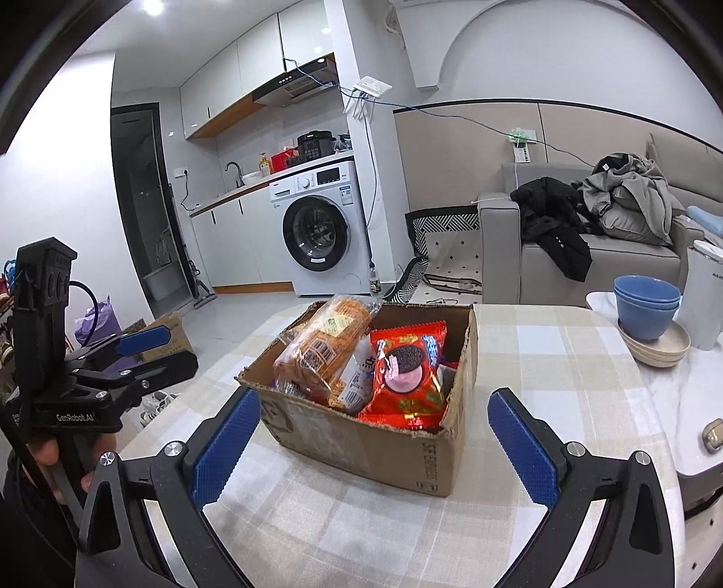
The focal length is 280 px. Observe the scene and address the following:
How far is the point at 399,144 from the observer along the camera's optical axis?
1923 mm

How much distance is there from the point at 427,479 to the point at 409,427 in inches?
2.42

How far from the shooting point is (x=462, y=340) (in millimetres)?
326

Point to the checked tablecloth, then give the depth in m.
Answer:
[542, 362], 0.360 m

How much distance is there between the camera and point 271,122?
2078mm

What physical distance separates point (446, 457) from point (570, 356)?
30.6 cm

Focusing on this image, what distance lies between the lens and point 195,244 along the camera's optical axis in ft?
8.519

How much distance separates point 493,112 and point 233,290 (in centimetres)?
293.1

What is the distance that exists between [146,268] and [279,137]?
7.565ft

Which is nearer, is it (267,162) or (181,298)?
(267,162)

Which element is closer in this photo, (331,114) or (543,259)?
(543,259)

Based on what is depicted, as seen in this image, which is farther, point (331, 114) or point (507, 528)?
point (331, 114)

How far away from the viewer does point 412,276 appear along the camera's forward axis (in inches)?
84.30

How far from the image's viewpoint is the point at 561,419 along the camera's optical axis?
263mm

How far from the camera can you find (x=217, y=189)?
266.0cm

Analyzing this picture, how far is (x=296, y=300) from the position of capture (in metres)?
2.247

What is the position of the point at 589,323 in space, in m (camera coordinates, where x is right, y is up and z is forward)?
(0.410, -0.020, 0.407)

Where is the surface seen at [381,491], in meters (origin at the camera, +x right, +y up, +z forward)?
(0.008, -0.182, 0.242)

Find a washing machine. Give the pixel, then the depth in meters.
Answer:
[321,235], 1.958 meters
